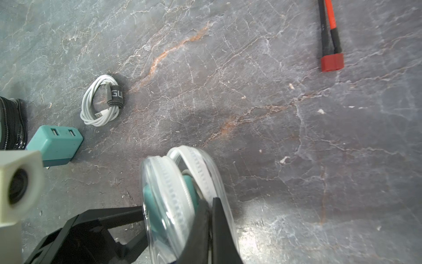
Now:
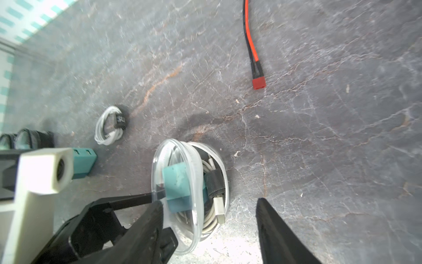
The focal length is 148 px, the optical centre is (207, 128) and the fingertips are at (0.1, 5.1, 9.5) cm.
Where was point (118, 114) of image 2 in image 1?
[113, 87]
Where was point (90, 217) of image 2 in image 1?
[72, 243]
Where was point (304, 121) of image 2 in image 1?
[397, 127]
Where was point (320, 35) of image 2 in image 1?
out of view
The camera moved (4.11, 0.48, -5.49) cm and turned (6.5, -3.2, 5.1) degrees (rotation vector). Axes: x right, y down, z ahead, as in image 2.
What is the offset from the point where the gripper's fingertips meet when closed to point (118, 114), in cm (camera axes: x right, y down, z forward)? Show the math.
Match in image 1: (113, 87)
Lens distortion: small
Without the rotation = (113, 87) rotated by (-6.5, 3.2, -5.1) degrees = (124, 113)
Shift in x = 124 - 118 = 6 px, too small to triangulate
Estimated depth ≈ 24.2 cm
Right of the camera ≈ -14.7 cm
Down from the camera ≈ -2.0 cm
From the fingertips = (right, down, depth) - fingertips = (-14.7, -2.0, 24.2) - (0.1, 5.1, 9.5) = (-14.8, -7.1, 14.7) cm
Would closing now pinch that exact spot? no
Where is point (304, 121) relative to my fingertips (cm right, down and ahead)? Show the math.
Match in image 1: (397, 127)
Lens distortion: small
Without the rotation = (397, 127) rotated by (-6.5, 3.2, -5.1) degrees = (420, 126)
Shift in x = 420 - 304 = 116 px
Pixels from centre = 420 - 207 = 213 px
Depth = (focal length * move right - pixels from centre * move ahead) / shift = (148 * 4.11 - 213 * (-5.49)) / 116 = (608.28 - (-1169.37)) / 116 = 1777.65 / 116 = 15.3 cm
Right of the camera = (x - centre x) * depth / focal length = (304 - 207) * 15.3 / 148 = 10.0 cm
Down from the camera = (y - centre y) * depth / focal length = (121 - 128) * 15.3 / 148 = -0.7 cm
From the fingertips = (right, down, depth) - fingertips = (10.0, -0.7, 15.3) - (0.1, 5.1, 9.5) = (9.9, -5.8, 5.8) cm
Would closing now pinch that exact spot? no
